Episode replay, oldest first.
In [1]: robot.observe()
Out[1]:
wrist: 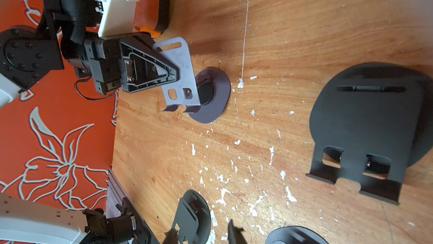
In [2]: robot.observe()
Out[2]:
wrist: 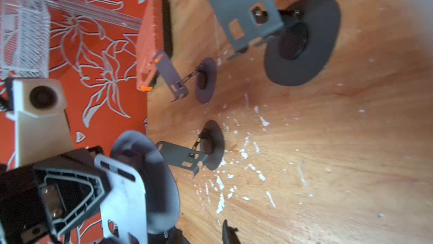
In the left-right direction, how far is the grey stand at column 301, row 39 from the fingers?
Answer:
It comes to 10.0cm to the right.
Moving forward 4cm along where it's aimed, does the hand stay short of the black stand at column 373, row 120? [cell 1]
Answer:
Yes.
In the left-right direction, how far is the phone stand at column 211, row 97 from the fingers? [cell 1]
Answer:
Probably 1.2cm to the right.
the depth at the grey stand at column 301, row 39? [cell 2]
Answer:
19.0cm or so.
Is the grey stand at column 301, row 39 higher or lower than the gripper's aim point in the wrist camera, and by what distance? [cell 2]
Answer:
8.2cm up relative to the gripper axis.
